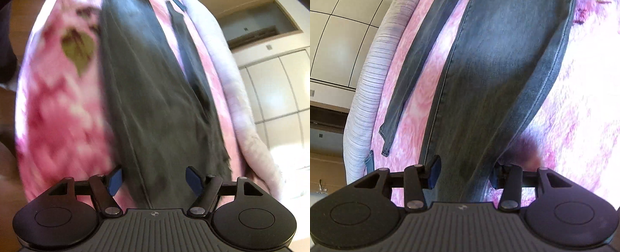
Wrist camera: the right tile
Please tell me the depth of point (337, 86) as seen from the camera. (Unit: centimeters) about 167.0 cm
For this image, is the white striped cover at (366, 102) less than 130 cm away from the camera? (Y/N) Y
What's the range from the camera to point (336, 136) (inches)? about 70.7 in
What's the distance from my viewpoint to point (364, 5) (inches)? about 58.6 in
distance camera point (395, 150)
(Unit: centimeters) about 35.5 cm
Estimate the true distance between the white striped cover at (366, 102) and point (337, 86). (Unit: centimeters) about 176.6 cm
